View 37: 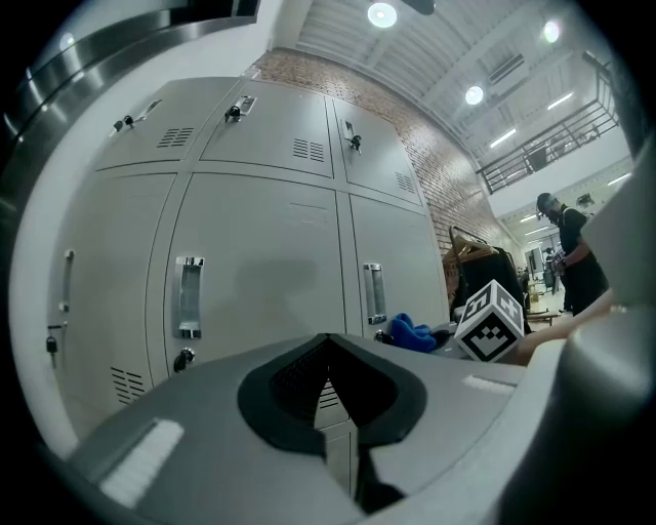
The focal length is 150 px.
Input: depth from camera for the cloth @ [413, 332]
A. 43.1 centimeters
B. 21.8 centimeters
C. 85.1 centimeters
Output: B. 21.8 centimeters
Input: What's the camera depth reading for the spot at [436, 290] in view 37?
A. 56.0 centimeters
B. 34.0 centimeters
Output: B. 34.0 centimeters
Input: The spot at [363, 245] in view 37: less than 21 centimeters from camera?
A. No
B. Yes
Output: A. No
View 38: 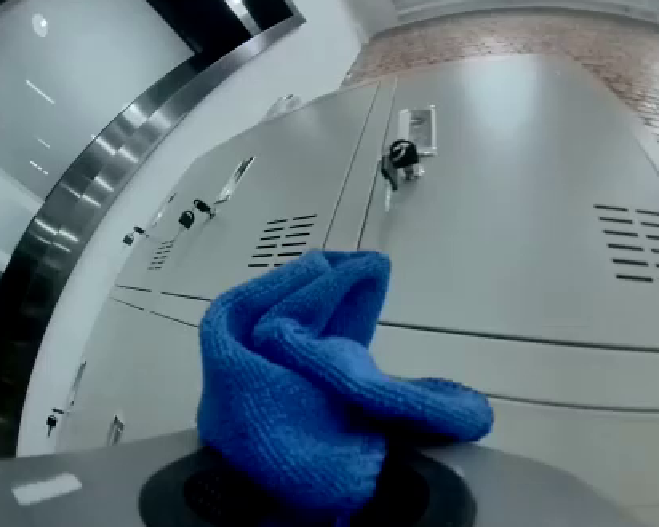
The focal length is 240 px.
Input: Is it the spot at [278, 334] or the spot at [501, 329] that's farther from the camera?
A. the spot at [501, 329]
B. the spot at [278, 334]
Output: A. the spot at [501, 329]
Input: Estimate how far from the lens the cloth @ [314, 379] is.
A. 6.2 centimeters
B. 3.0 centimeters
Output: A. 6.2 centimeters
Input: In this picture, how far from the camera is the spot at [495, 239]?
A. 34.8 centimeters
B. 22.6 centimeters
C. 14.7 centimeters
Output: C. 14.7 centimeters
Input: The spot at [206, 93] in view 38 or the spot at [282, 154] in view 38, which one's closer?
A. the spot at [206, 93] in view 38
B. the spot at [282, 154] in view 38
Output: B. the spot at [282, 154] in view 38
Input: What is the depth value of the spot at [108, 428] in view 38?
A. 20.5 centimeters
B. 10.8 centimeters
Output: A. 20.5 centimeters
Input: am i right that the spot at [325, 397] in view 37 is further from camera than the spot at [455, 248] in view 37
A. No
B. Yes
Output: A. No
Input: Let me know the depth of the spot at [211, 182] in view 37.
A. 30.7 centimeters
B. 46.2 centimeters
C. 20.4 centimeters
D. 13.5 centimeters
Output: C. 20.4 centimeters
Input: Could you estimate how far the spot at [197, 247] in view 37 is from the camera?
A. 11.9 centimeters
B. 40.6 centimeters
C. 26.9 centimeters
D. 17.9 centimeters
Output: D. 17.9 centimeters
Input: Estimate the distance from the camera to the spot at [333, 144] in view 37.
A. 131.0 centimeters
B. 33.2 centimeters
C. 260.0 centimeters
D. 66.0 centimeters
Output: B. 33.2 centimeters
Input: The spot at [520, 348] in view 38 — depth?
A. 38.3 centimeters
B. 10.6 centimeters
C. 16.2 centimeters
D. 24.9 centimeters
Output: B. 10.6 centimeters
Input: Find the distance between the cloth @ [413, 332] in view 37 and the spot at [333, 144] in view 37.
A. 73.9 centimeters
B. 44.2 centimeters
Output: B. 44.2 centimeters
